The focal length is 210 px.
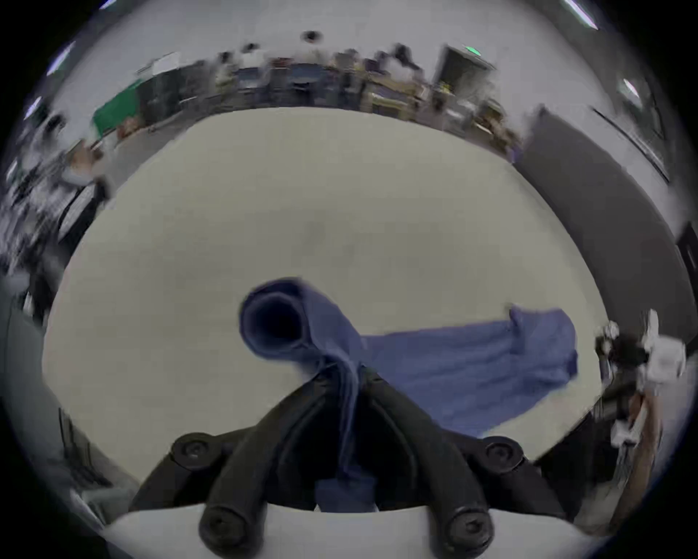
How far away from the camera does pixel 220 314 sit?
25.0 centimetres

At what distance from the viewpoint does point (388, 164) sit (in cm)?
53.5

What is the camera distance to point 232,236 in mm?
324

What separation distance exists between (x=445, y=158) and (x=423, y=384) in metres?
0.812

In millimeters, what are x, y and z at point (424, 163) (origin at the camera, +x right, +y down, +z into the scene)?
(249, -388, 586)

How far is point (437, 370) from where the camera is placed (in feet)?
0.604

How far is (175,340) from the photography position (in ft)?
0.710

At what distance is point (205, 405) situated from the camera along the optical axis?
0.184 meters

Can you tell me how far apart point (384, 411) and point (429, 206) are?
46.8 centimetres

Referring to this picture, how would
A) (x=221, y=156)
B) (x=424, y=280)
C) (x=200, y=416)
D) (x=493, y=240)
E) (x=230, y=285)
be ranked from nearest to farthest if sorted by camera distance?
(x=200, y=416)
(x=230, y=285)
(x=424, y=280)
(x=493, y=240)
(x=221, y=156)

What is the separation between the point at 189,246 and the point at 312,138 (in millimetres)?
535

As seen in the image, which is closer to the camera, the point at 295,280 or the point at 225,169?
the point at 295,280

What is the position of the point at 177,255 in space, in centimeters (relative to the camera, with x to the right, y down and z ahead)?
(-31.1, -4.5, 28.8)

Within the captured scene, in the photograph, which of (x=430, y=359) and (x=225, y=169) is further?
(x=225, y=169)

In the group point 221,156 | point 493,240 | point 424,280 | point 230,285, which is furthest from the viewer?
point 221,156

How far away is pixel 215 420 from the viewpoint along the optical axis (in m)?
0.177

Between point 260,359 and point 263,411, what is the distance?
6.5 centimetres

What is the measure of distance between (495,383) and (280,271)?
325 millimetres

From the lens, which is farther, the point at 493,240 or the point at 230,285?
the point at 493,240

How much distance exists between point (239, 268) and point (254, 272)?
0.090 feet

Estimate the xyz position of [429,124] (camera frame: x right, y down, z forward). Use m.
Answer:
(1.491, -2.901, 2.956)

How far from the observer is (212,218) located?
13.50 inches

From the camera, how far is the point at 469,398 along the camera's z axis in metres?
0.171
